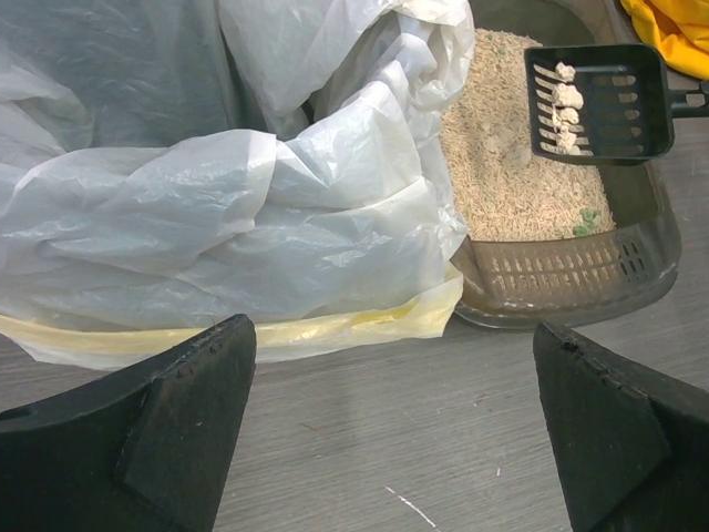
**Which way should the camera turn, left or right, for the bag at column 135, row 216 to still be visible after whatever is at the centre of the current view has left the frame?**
left

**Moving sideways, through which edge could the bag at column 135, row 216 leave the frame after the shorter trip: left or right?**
left

